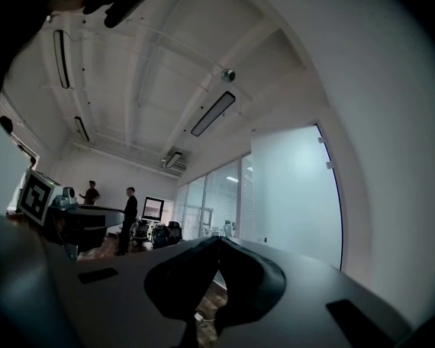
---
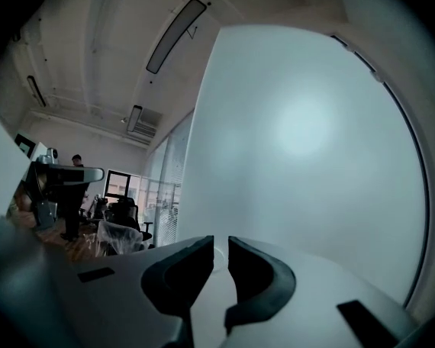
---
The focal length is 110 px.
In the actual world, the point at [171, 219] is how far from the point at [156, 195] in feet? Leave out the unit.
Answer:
3
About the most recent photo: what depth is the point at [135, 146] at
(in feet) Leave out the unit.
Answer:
12
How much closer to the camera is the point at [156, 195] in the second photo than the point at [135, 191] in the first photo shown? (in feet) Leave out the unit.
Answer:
7
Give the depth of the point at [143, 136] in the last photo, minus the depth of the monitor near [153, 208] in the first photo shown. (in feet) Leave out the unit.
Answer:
-3
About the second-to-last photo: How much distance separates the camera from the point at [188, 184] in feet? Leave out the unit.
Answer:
13
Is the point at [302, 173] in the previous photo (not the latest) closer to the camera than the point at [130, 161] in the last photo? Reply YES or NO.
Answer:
YES
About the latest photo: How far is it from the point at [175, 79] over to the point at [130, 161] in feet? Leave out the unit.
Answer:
10
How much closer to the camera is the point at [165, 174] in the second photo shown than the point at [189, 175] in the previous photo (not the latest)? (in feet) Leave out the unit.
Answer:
8
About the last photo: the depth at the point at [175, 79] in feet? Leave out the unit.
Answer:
7
